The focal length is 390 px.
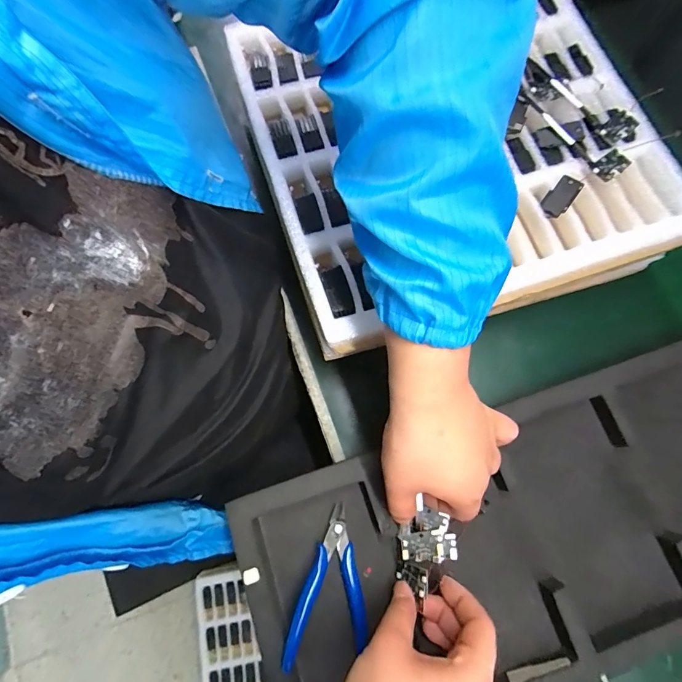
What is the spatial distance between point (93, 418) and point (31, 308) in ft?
0.24

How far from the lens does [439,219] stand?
0.660ft

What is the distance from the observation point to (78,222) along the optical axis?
17.4cm

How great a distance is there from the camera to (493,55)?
18.1 cm

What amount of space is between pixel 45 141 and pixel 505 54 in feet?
0.68

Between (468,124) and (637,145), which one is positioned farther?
(637,145)

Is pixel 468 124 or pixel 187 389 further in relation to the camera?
pixel 187 389

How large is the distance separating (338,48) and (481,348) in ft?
0.94

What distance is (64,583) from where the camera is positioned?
1.01 meters

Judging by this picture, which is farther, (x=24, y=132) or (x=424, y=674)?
(x=424, y=674)

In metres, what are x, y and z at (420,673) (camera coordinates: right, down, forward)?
(0.049, 0.202, 0.238)

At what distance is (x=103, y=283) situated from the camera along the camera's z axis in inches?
8.16

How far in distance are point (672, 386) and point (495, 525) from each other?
0.706ft

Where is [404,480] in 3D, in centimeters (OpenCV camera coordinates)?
(4.4, 9.8, 27.5)

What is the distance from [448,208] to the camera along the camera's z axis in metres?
0.20

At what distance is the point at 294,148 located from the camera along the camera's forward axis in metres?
0.35

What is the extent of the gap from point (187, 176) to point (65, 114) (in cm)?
7.7

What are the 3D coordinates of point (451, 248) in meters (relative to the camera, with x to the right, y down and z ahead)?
(0.059, -0.050, 0.209)

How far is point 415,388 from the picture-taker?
0.802ft

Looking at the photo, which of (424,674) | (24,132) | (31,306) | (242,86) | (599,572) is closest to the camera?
(24,132)

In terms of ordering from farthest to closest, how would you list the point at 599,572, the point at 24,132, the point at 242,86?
the point at 242,86
the point at 599,572
the point at 24,132

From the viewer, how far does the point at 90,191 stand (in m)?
0.19

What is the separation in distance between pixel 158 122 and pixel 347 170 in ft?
0.33
